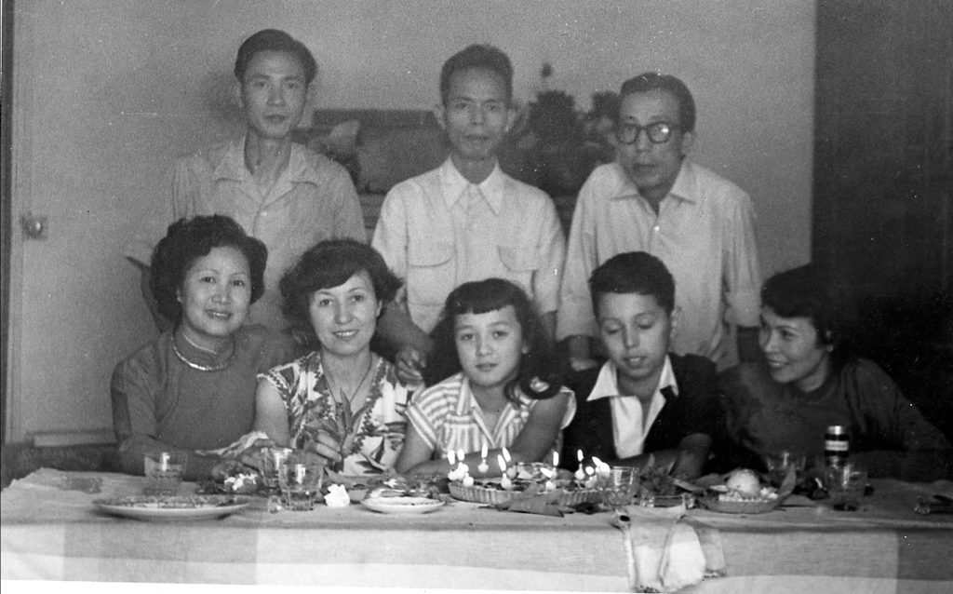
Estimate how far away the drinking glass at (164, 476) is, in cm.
548.4
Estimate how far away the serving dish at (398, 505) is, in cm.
519.9
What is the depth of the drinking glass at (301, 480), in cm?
521.1
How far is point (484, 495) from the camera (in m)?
5.383
